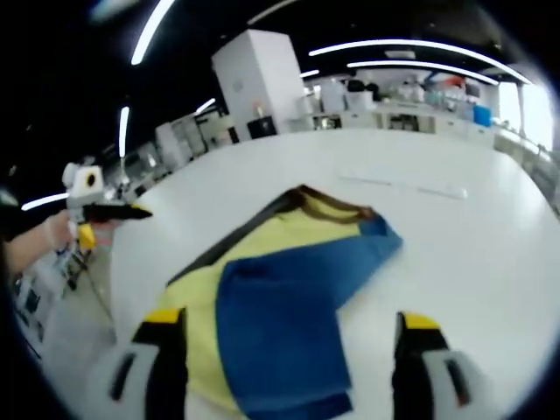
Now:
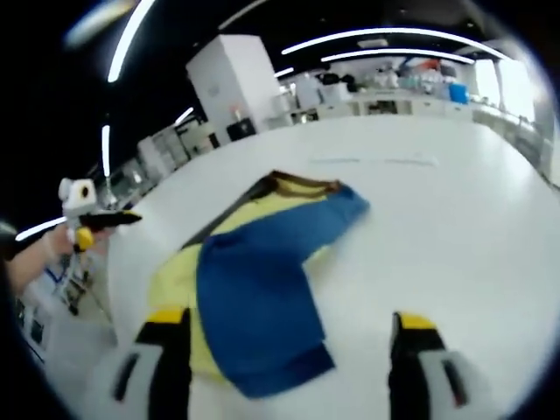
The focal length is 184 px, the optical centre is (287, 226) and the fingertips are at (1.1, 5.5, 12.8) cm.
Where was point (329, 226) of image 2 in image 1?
[362, 261]
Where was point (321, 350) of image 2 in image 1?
[343, 398]
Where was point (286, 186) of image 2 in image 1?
[315, 205]
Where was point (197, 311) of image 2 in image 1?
[215, 342]
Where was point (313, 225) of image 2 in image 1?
[346, 259]
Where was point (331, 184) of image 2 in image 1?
[363, 210]
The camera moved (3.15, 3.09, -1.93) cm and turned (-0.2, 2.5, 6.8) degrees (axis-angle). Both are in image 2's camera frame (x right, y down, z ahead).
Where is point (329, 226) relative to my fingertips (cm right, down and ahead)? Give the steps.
In image 1: (362, 261)
Lens distortion: too large to triangulate
Depth ~ 19.9 cm
Right of the camera = (x - centre x) * depth / focal length = (329 - 287) * 19.9 / 184 = 4.5 cm
Down from the camera = (y - centre y) * depth / focal length = (226 - 226) * 19.9 / 184 = 0.0 cm
Offset = (right, down, depth) - fingertips = (4.5, 0.0, 19.9) - (1.1, 5.5, 12.8) = (3.4, -5.5, 7.1) cm
Between the fingers? no
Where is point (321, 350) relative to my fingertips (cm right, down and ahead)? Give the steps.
In image 1: (343, 398)
Lens distortion: too large to triangulate
Depth ~ 11.9 cm
Right of the camera ~ 2.7 cm
Down from the camera ~ 9.8 cm
Offset = (right, down, depth) - fingertips = (2.7, 9.8, 11.9) - (1.1, 5.5, 12.8) = (1.6, 4.3, -0.9) cm
Between the fingers? no
